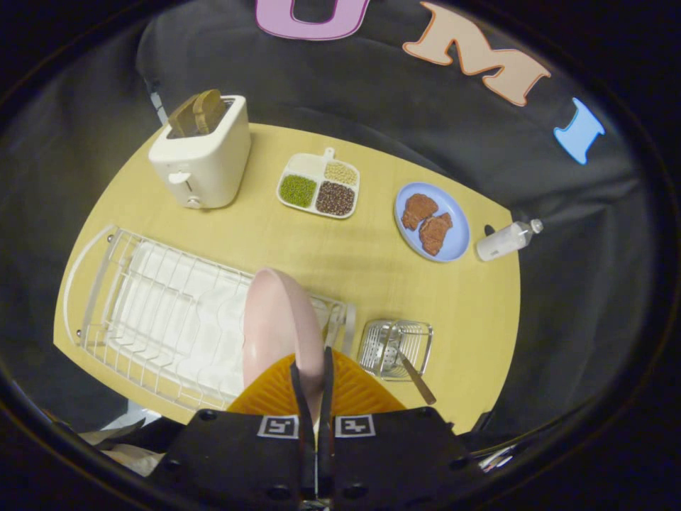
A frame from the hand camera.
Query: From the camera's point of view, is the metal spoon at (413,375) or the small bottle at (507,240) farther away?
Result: the small bottle
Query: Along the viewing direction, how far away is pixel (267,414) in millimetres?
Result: 70 millimetres
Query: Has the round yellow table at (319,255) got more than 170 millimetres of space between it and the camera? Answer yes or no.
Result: yes
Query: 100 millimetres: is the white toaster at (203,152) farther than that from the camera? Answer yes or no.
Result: yes
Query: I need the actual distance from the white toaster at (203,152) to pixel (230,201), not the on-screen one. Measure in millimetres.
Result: 152 millimetres
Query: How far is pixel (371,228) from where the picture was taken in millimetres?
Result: 453 millimetres
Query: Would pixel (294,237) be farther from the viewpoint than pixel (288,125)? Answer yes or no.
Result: no
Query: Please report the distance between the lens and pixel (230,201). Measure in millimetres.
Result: 390 millimetres
